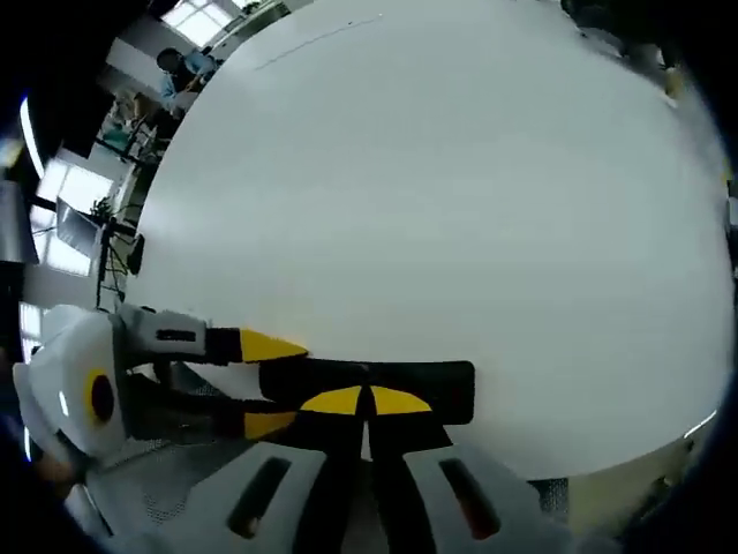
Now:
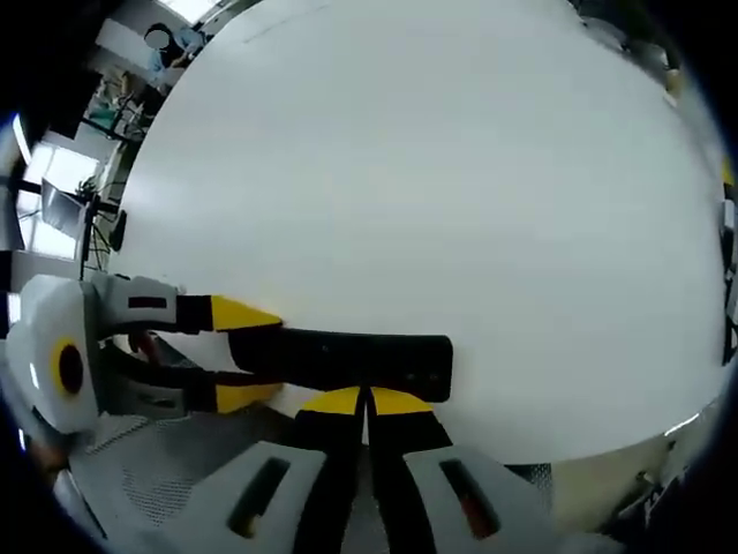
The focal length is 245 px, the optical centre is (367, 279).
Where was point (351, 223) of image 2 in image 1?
[371, 255]
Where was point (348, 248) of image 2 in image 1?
[369, 280]
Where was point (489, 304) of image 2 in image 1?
[506, 328]
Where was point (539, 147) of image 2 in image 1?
[548, 169]
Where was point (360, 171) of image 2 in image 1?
[377, 203]
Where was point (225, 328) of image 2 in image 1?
[254, 359]
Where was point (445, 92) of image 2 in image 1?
[455, 119]
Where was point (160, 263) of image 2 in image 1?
[179, 289]
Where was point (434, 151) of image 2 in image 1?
[448, 181]
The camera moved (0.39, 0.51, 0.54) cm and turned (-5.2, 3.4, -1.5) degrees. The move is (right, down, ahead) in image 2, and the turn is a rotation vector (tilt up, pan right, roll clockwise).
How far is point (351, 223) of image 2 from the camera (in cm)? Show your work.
Same point in image 1: (371, 255)
Lens distortion: small
Corrected for the turn = (371, 255) rotated by (5.2, -3.4, 1.5) degrees = (357, 232)
Parallax in y = 232 − 223 = 9 px, too small to triangulate
Depth ≈ 14.9 cm
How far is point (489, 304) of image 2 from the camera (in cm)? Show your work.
Same point in image 1: (506, 328)
Lens distortion: too large to triangulate
Depth ≈ 11.9 cm
